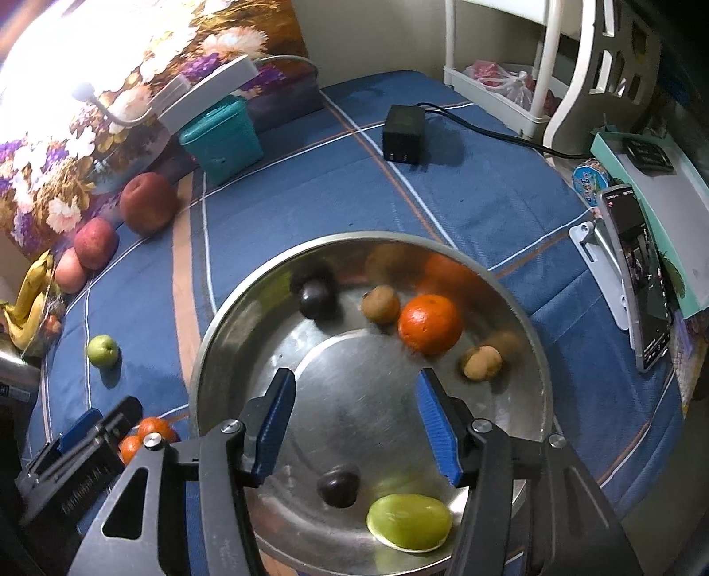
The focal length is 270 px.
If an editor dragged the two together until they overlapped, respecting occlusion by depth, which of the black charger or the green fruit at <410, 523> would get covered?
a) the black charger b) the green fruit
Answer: a) the black charger
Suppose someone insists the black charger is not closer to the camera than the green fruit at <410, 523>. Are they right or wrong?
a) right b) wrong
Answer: a) right
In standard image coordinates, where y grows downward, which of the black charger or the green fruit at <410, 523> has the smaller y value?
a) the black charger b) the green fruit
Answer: a) the black charger
